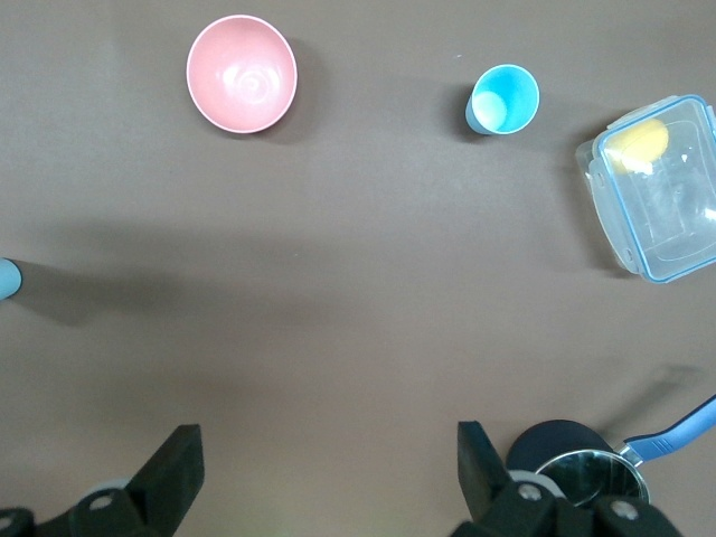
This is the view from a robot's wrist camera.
Input: What's the range from the camera to pixel x=596, y=125? Tell me briefly.
Output: Somewhere near 0.565 meters.
Input: What's the spatial distance between pixel x=382, y=487 and pixel x=525, y=416? Tell me briefly.
Output: Around 0.245 meters, point to point.
Input: Pixel x=596, y=125 to pixel x=35, y=114, how far? Tell me briefly.
Output: Approximately 0.750 meters.
Input: Work out which of pixel x=500, y=87 and pixel x=525, y=416 is closer to the camera. Tell me briefly.
Output: It's pixel x=500, y=87.
Input: How far into the scene is pixel x=35, y=114, counting from the camera? Tell me briefly.
Output: It's about 0.578 meters away.
Input: Compare pixel x=337, y=93 with pixel x=382, y=487: which one is closer to the camera? Tell me briefly.
Output: Pixel x=337, y=93 sits closer.
